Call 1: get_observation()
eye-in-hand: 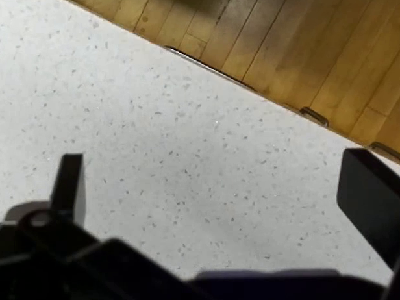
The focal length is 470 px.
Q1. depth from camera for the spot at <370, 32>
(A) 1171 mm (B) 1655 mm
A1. (A) 1171 mm

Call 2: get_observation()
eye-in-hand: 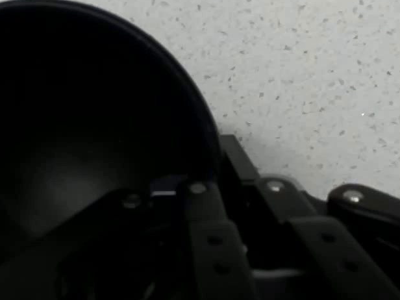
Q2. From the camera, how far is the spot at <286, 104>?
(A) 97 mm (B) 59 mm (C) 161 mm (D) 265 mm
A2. (D) 265 mm

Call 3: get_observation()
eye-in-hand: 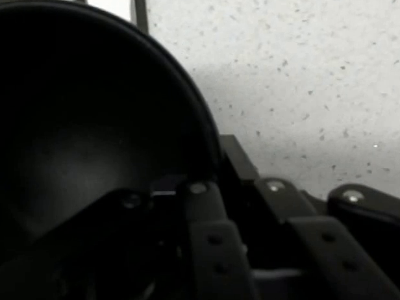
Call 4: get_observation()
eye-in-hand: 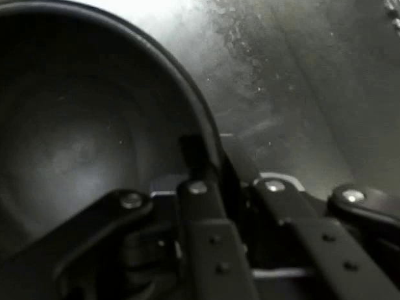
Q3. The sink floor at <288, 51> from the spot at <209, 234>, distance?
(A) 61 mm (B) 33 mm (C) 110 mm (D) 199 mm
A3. (D) 199 mm

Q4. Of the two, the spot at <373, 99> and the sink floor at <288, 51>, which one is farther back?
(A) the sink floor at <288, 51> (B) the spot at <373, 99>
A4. (A) the sink floor at <288, 51>

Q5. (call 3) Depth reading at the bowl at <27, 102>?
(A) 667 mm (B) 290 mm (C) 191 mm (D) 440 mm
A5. (C) 191 mm

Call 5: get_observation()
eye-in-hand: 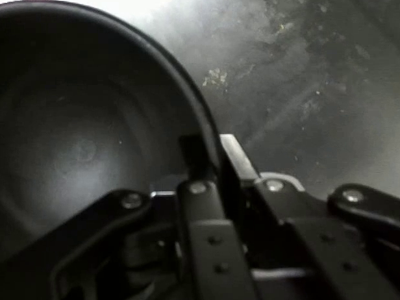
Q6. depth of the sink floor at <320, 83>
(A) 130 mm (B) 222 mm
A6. (B) 222 mm

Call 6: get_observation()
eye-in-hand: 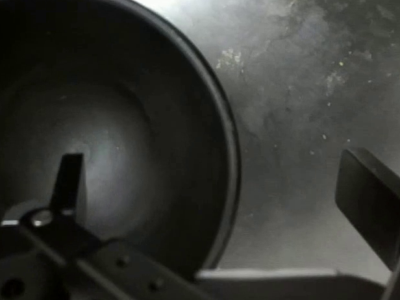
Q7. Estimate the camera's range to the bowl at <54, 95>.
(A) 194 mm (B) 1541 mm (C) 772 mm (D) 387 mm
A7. (A) 194 mm

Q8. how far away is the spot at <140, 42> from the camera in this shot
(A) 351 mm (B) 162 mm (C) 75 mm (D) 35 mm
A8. (B) 162 mm

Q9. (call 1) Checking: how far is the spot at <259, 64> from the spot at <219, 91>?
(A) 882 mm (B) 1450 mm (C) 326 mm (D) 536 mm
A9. (A) 882 mm

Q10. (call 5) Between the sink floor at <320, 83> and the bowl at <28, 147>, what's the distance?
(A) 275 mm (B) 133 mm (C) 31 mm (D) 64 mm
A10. (B) 133 mm

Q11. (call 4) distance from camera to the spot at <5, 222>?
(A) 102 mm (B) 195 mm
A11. (B) 195 mm

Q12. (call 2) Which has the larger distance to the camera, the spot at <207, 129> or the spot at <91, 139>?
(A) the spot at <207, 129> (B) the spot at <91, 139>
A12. (B) the spot at <91, 139>

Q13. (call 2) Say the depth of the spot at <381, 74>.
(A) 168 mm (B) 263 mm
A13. (B) 263 mm

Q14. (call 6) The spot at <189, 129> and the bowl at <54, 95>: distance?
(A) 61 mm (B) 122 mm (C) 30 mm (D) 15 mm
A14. (A) 61 mm

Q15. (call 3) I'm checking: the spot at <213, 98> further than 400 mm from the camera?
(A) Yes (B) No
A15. (B) No

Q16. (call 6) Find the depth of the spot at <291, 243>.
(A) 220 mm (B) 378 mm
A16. (A) 220 mm

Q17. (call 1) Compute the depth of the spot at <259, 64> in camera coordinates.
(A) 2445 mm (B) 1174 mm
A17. (B) 1174 mm

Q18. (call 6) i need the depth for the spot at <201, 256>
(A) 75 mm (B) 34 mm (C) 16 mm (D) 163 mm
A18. (D) 163 mm

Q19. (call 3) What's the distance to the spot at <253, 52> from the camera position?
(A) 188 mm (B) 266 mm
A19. (B) 266 mm

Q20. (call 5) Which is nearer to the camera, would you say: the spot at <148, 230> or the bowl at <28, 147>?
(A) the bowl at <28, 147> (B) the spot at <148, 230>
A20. (B) the spot at <148, 230>

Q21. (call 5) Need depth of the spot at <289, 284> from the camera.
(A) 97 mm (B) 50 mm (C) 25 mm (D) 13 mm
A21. (A) 97 mm

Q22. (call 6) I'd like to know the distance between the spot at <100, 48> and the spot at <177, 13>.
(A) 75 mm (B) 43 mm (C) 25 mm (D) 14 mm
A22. (B) 43 mm

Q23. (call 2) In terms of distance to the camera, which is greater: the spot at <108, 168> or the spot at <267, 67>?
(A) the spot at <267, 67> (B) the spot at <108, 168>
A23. (A) the spot at <267, 67>

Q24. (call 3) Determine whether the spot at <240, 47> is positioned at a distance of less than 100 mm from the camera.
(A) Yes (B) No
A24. (B) No

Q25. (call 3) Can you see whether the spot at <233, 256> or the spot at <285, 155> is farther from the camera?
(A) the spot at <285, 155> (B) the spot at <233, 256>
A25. (A) the spot at <285, 155>

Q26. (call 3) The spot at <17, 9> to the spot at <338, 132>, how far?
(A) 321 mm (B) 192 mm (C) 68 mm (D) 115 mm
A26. (B) 192 mm

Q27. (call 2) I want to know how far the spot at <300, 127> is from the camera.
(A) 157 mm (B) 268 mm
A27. (B) 268 mm

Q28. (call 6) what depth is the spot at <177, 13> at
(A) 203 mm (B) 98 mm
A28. (A) 203 mm

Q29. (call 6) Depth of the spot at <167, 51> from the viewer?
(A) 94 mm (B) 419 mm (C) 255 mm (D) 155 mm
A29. (D) 155 mm

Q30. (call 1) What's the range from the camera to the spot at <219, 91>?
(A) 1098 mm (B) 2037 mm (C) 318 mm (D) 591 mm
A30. (C) 318 mm

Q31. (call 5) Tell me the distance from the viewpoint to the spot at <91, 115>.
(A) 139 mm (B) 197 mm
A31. (B) 197 mm

